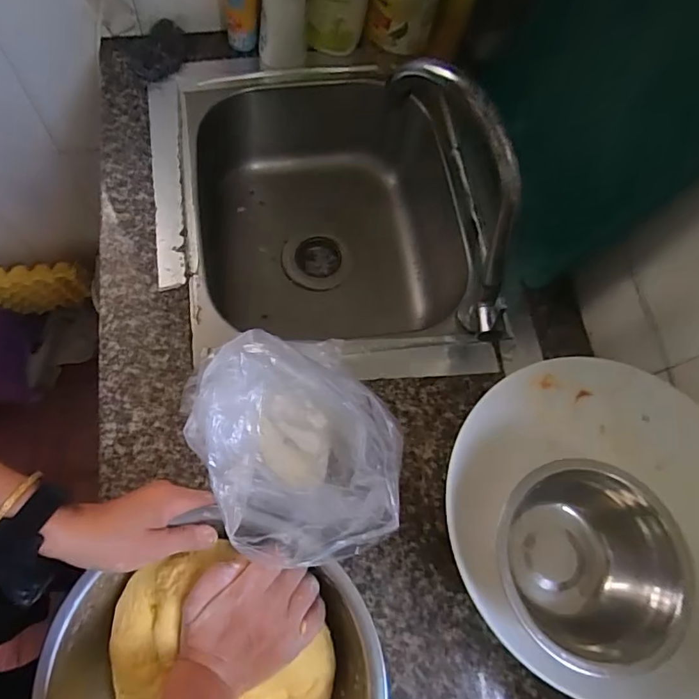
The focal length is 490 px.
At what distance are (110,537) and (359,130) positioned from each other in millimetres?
659

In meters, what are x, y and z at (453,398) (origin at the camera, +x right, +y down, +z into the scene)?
(0.109, 0.054, 0.562)

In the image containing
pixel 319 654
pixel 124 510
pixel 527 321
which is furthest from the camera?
pixel 527 321

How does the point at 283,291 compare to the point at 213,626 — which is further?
the point at 283,291

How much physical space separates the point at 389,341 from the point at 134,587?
0.36 m

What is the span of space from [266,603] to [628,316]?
0.46 m

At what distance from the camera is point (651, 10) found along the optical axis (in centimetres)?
48.8

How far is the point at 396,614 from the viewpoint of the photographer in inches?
18.87

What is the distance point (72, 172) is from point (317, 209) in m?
0.49

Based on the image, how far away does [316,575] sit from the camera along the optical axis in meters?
0.42

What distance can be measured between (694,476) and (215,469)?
0.39 m

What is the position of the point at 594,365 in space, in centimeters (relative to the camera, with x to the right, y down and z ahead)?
(19.9, 1.4, 44.3)

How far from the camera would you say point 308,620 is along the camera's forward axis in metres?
0.40

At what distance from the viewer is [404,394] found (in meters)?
0.56

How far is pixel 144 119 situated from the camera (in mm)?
631

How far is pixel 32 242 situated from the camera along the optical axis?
1054 millimetres

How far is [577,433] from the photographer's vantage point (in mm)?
438

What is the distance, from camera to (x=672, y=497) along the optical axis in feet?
1.43

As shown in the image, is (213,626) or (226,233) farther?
(226,233)

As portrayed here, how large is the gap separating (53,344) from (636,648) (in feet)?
4.48

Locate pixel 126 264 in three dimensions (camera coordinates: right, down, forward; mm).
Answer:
(-267, -101, 560)

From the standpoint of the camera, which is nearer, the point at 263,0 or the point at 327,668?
the point at 327,668

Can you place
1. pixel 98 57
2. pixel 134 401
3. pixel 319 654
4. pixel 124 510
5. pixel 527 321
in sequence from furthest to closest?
pixel 98 57 → pixel 527 321 → pixel 134 401 → pixel 319 654 → pixel 124 510
